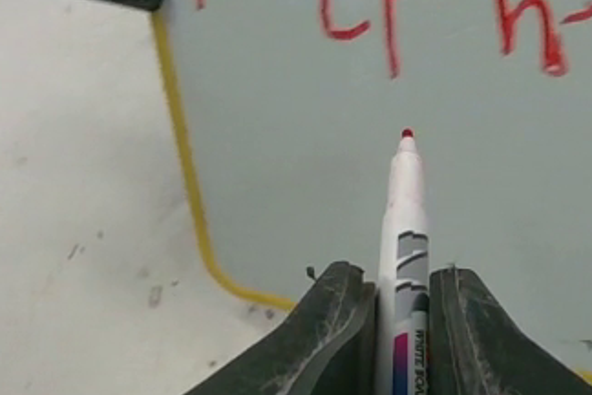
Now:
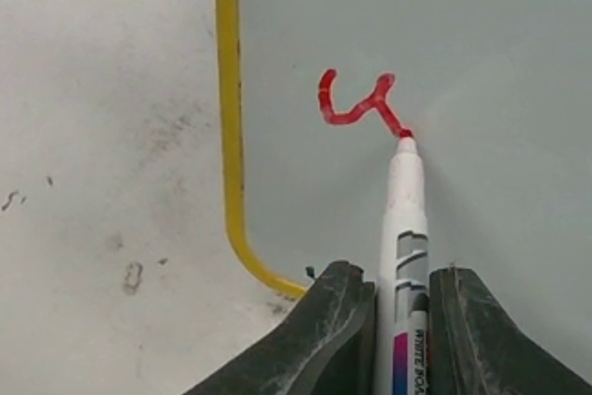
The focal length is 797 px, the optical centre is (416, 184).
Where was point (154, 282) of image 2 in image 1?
[169, 298]
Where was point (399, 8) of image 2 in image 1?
[269, 90]
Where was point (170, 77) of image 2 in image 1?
hidden
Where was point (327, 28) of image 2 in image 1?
[234, 107]
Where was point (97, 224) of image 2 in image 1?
[131, 261]
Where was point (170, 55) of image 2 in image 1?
hidden
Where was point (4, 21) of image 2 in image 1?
[70, 126]
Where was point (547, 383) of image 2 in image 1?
on the gripper
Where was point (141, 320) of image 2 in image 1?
[160, 325]
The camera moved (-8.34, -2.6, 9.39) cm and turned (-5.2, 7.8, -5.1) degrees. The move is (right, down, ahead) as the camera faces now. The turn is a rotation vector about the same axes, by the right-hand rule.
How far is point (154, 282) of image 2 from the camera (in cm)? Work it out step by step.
Same point in image 1: (169, 298)
Lens distortion: small
Corrected for the turn = (169, 298) rotated by (5.2, -7.8, 5.1) degrees = (40, 201)
Disparity in x = 40 - 154 = -114 px
Pixels from centre = 40 - 416 = -376 px
Depth = (focal length * move right - pixels from centre * move ahead) / disparity = (797 * (-8.34) - (-376) * 9.39) / (-114) = (-6646.98 - (-3530.64)) / (-114) = -3116.34 / (-114) = 27.3 cm
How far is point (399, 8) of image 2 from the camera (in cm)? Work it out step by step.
Same point in image 1: (269, 90)
Lens distortion: small
Corrected for the turn = (269, 90) rotated by (5.2, -7.8, 5.1) degrees = (163, -7)
Disparity in x = 163 - 399 = -236 px
Pixels from centre = 163 - 416 = -253 px
Depth = (focal length * move right - pixels from centre * move ahead) / disparity = (797 * (-8.34) - (-253) * 9.39) / (-236) = (-6646.98 - (-2375.67)) / (-236) = -4271.31 / (-236) = 18.1 cm
